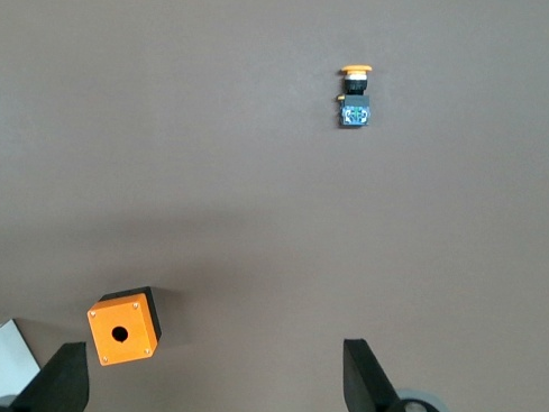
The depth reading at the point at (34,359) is 0.617m.
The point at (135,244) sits 0.607m from the camera.
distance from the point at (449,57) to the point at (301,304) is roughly 0.394m
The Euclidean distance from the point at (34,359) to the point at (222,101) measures 0.464m.
